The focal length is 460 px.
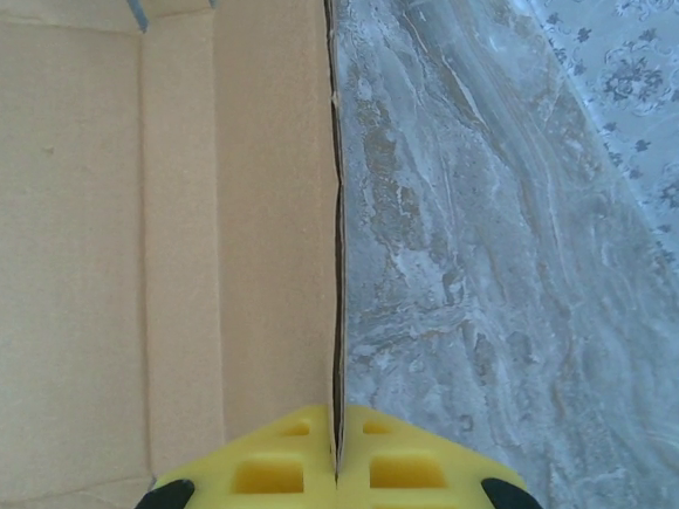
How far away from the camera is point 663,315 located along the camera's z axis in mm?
438

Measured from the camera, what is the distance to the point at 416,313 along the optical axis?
13.63 inches

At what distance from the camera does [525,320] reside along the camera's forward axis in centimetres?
38.1

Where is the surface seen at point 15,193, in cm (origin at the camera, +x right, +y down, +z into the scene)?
(-18.7, -3.5, 25.9)

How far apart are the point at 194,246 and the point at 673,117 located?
1.345 ft

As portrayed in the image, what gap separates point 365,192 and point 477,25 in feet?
0.617

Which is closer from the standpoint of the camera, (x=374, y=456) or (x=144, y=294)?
(x=374, y=456)

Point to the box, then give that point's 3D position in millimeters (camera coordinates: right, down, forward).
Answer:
[71, 208], at (-158, -27, 266)

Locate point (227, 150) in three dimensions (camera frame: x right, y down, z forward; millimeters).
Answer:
(-66, -62, 269)

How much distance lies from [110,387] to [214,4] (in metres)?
0.240

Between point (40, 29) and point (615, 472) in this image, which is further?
point (615, 472)

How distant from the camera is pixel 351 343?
1.064 feet

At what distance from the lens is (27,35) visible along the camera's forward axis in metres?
0.267

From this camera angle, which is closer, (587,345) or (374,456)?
(374,456)

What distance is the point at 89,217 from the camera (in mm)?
268

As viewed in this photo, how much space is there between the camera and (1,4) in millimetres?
262

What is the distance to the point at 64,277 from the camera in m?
0.262

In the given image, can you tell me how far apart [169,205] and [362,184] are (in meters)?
0.138
